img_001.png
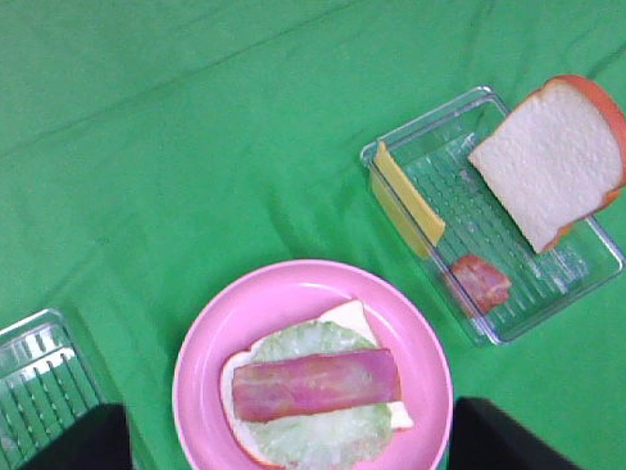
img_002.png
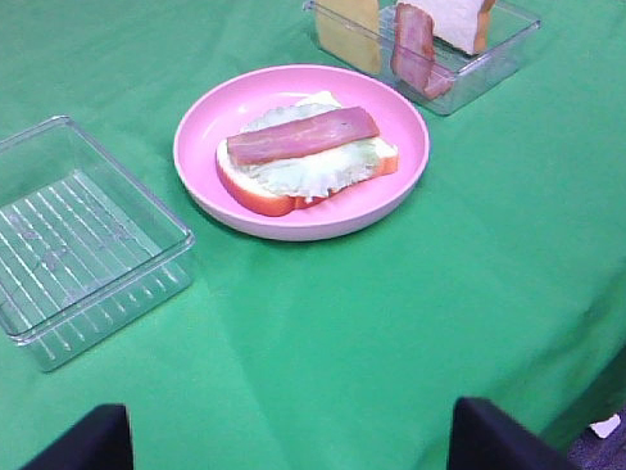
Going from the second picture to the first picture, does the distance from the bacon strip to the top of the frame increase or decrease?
increase

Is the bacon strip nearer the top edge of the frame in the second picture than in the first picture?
yes

